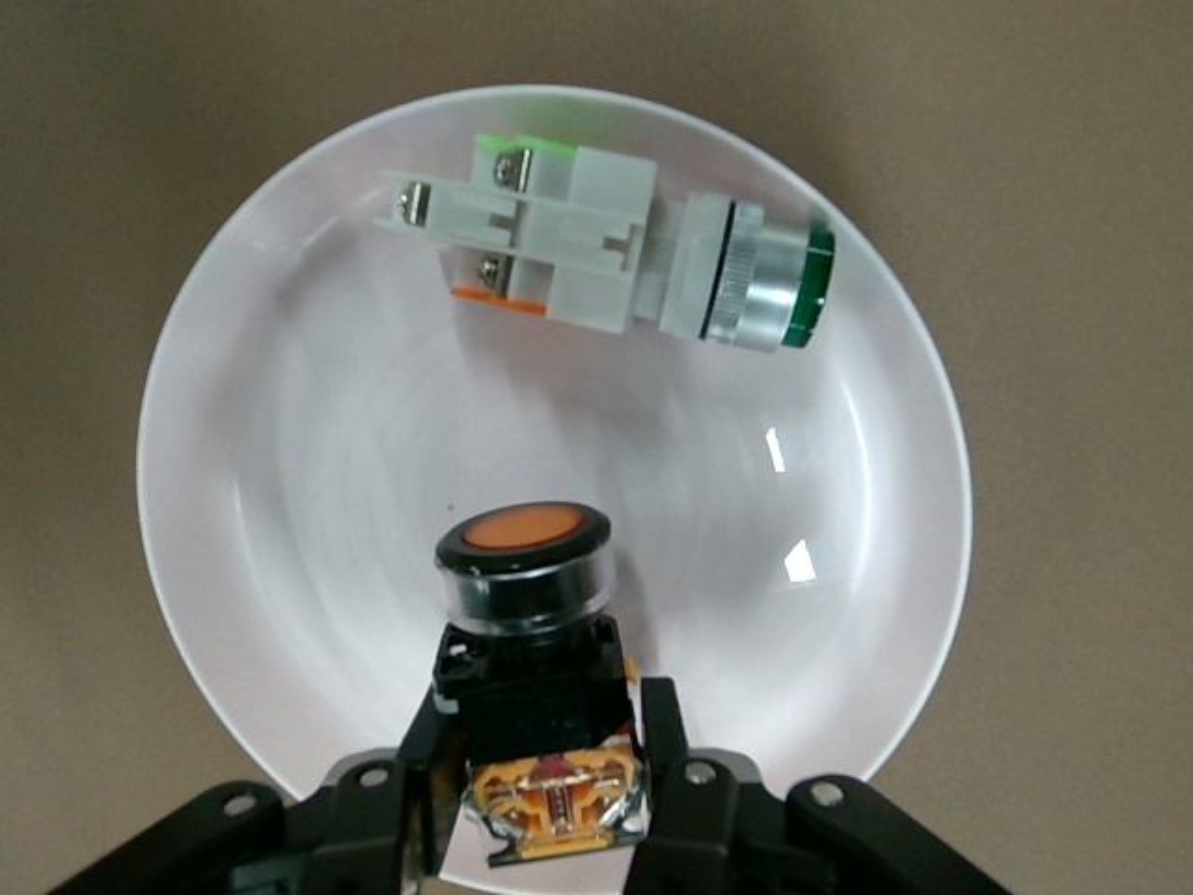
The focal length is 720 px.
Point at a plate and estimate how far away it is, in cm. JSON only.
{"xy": [342, 409], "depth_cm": 17.4}
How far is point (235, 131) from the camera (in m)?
0.17
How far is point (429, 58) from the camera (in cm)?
15.7
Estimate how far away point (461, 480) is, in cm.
17.4
